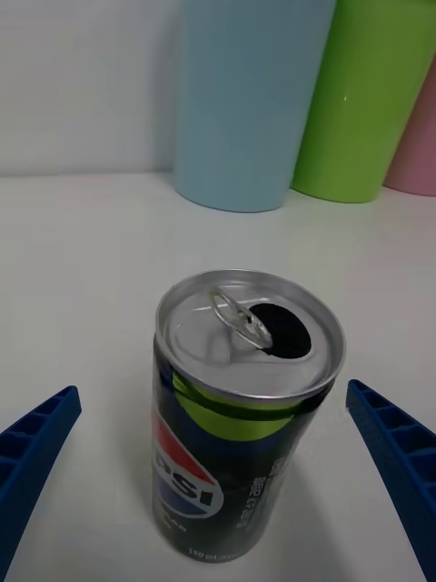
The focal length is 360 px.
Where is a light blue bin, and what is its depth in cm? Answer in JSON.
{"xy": [245, 89], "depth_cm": 34.3}
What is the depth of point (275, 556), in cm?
13.7
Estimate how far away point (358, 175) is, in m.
0.47
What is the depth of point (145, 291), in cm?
27.1
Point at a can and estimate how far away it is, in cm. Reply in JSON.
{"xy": [233, 378], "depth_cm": 8.4}
